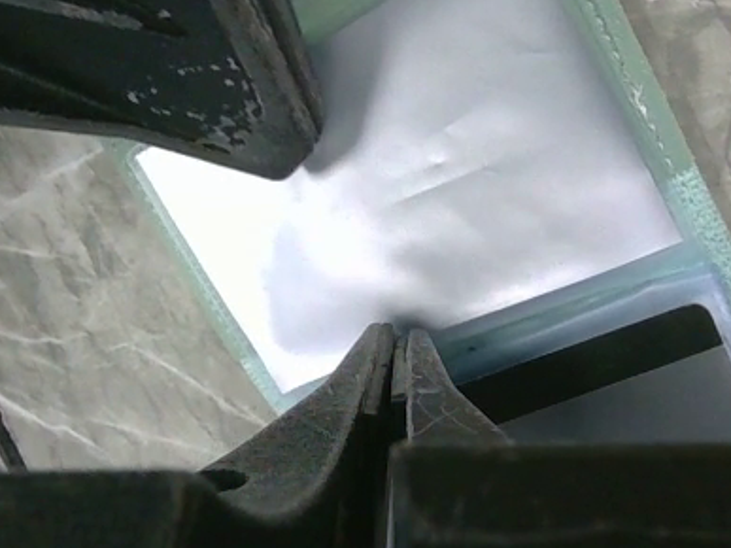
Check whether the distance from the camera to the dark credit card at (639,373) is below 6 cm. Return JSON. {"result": false}
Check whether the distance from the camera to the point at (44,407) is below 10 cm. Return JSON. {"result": false}
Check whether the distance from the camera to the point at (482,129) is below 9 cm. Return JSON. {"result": false}
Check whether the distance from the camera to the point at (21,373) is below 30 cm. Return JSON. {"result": true}
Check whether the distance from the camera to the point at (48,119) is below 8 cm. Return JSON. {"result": false}
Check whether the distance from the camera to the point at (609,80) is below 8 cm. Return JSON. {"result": false}
